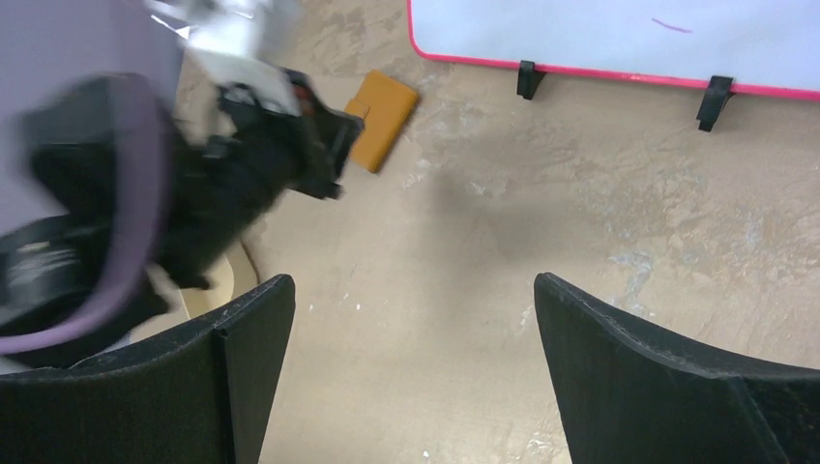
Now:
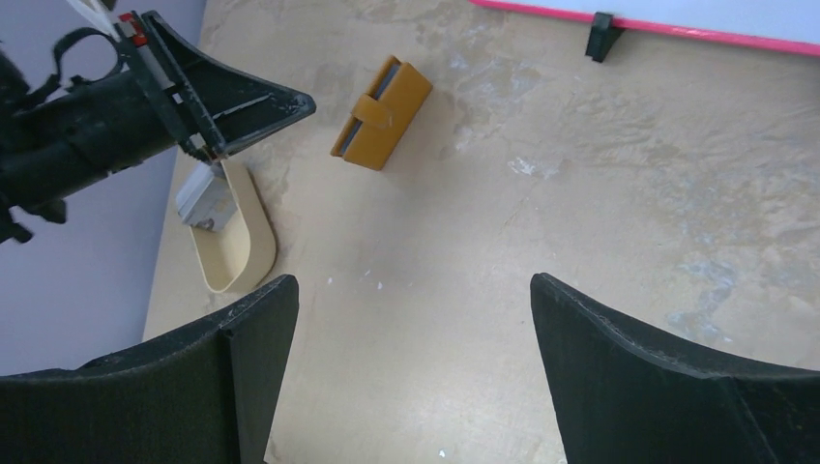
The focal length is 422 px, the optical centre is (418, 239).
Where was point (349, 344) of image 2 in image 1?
[332, 364]
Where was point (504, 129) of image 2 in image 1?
[457, 159]
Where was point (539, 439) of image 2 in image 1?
[510, 425]
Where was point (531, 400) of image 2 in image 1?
[500, 391]
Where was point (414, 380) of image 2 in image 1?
[395, 389]
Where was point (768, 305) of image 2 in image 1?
[678, 282]
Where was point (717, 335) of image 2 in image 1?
[644, 312]
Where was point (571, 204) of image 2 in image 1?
[517, 216]
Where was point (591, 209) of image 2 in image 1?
[534, 219]
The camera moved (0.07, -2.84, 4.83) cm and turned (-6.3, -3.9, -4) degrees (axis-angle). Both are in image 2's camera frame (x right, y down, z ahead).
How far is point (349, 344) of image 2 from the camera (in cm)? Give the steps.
Match in image 1: (332, 364)
Lens distortion: small
Corrected for the turn = (332, 364) rotated by (6.3, 3.9, 4) degrees = (357, 309)
Parallax in y = 309 - 344 = -35 px
Pixels from centre = 309 - 239 = 70 px
Depth = (focal length * move down - pixels from centre * move ahead) / parallax = (422 * (-2.84) - 70 * 4.83) / (-35) = (-1198.48 - 338.1) / (-35) = -1536.58 / (-35) = 43.9 cm
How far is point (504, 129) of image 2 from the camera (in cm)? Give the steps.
Match in image 1: (457, 159)
Lens distortion: small
Corrected for the turn = (457, 159) rotated by (6.3, 3.9, 4) degrees = (495, 113)
Parallax in y = 113 - 129 = -16 px
Pixels from centre = 113 - 239 = -126 px
Depth = (focal length * move down - pixels from centre * move ahead) / parallax = (422 * (-2.84) - (-126) * 4.83) / (-16) = (-1198.48 - (-608.58)) / (-16) = -589.9 / (-16) = 36.9 cm
